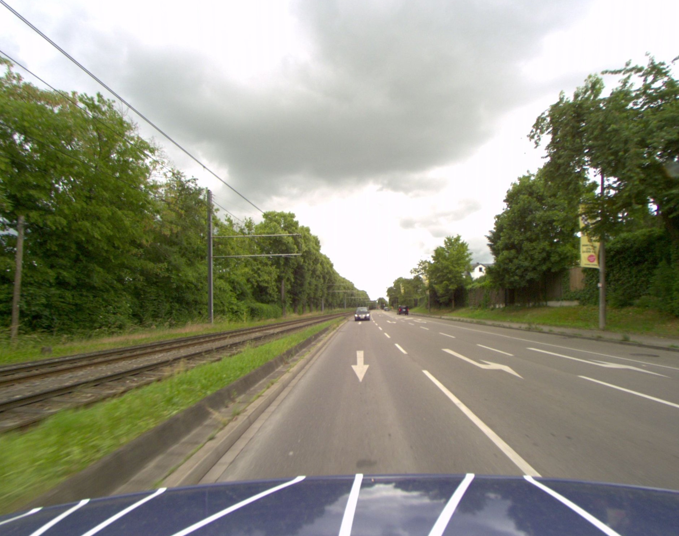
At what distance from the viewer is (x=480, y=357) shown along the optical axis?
9.27 meters

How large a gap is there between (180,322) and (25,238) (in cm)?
1176

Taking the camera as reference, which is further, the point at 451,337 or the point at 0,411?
the point at 451,337

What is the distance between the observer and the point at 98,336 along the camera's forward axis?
18301 mm

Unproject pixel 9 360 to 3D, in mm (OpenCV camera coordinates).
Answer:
(-10513, 3009, 10918)

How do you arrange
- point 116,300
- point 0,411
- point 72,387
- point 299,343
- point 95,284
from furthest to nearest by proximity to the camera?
point 116,300, point 95,284, point 299,343, point 72,387, point 0,411

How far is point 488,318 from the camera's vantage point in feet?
103

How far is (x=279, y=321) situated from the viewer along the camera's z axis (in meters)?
38.6

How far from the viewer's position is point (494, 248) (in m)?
32.6

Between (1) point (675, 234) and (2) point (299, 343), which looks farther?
(1) point (675, 234)

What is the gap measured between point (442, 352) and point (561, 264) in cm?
2195

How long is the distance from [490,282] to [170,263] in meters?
32.5

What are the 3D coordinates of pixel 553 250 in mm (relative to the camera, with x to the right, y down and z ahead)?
(16980, -1305, 25193)

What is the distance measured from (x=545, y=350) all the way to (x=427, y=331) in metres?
8.16

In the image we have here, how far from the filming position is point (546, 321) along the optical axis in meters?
21.8

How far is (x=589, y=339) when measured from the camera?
13.9 m

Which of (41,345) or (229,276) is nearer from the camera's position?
(41,345)

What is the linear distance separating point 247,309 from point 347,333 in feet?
60.4

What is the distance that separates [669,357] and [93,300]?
24508 millimetres

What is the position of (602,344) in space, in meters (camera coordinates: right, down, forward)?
(10.95, 3.16, 12.65)

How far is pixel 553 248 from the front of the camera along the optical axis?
83.1ft

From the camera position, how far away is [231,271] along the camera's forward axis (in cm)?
3488

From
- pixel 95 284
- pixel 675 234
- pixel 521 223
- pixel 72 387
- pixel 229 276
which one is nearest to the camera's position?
pixel 72 387
